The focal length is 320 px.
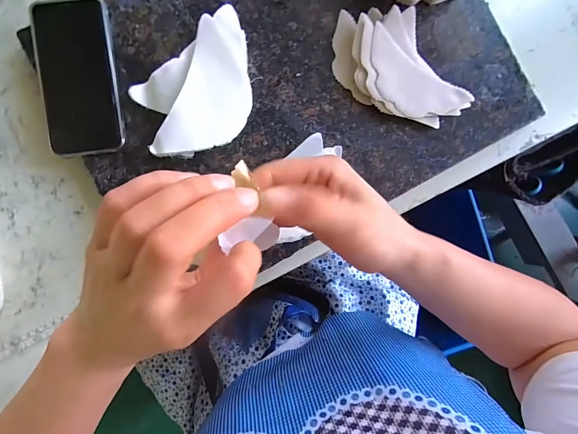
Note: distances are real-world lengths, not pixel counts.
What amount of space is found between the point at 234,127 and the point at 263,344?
283mm

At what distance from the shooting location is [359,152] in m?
0.366

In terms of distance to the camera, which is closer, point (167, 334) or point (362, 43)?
point (167, 334)

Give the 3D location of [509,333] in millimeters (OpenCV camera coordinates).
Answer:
(189, 99, 272)

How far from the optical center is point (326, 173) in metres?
0.214

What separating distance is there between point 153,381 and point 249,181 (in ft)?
1.560

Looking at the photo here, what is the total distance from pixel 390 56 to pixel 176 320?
34.9cm

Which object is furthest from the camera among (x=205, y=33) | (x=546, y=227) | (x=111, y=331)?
(x=546, y=227)

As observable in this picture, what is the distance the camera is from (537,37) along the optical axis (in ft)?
1.329

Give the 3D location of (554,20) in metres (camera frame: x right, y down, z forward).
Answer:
(0.344, -0.255, 0.411)

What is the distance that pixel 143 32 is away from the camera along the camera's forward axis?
0.352 meters

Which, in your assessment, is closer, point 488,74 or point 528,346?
point 528,346

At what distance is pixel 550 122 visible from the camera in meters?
0.402

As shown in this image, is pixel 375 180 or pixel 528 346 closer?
pixel 528 346

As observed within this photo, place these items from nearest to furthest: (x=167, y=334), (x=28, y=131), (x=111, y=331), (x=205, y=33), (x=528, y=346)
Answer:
(x=167, y=334), (x=111, y=331), (x=528, y=346), (x=205, y=33), (x=28, y=131)

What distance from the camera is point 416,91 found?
0.358m

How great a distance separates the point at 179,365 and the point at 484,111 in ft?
1.819

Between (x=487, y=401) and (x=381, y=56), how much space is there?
33.5 cm

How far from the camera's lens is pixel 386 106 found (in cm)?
35.6

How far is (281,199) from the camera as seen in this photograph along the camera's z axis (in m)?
0.178

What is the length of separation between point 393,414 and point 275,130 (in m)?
0.286

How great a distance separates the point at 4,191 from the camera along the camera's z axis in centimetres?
36.0

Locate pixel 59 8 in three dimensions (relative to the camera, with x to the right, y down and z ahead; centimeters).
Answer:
(-24.3, -22.1, 33.5)
